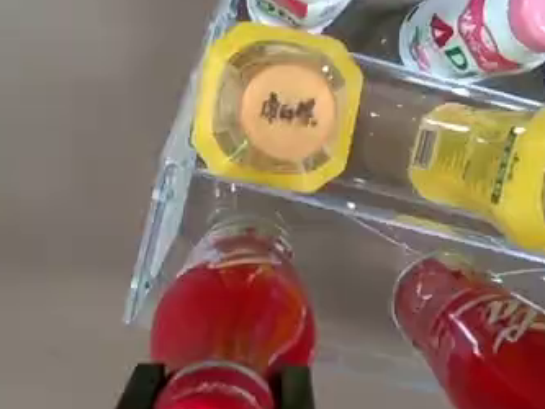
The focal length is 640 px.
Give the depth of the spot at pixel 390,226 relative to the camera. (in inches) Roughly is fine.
20 in
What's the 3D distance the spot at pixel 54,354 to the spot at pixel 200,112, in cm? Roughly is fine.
35 cm
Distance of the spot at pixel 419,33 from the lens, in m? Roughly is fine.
0.42 m
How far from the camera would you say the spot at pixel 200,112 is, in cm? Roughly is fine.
23 cm
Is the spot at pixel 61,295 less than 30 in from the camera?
Yep
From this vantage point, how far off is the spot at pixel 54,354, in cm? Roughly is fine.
51 cm
